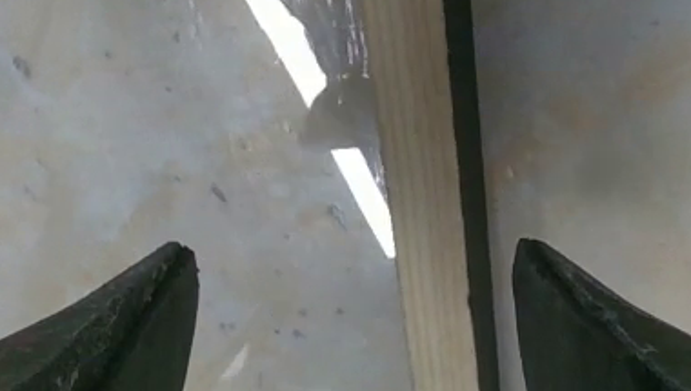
Prompt: What's the spatial distance between the spot at pixel (520, 182) and the spot at pixel (164, 68)?
Options: 0.08 meters | 0.03 meters | 0.05 meters
Response: 0.08 meters

Prompt: Estimate the camera's range to the spot at pixel (482, 4).
Options: 0.09 meters | 0.15 meters
Response: 0.15 meters

Prompt: From this vantage point, how far off is the spot at pixel (342, 302)?
Options: 0.10 meters | 0.05 meters | 0.19 meters
Response: 0.19 meters

Prompt: Depth estimate for the spot at pixel (164, 68), please.
Options: 0.28 meters | 0.71 meters | 0.18 meters | 0.45 meters
Response: 0.18 meters

Prompt: The spot at pixel (55, 346) and the spot at pixel (551, 186): how much farther off is the second one?
Options: 0.11 meters | 0.07 meters
Response: 0.07 meters

Prompt: At what distance from the camera does the spot at pixel (520, 182) appear?
Options: 0.77 meters | 0.35 meters | 0.16 meters
Response: 0.16 meters

Prompt: What's the camera's distance to the spot at pixel (82, 180)?
Options: 0.20 meters | 0.11 meters
Response: 0.20 meters

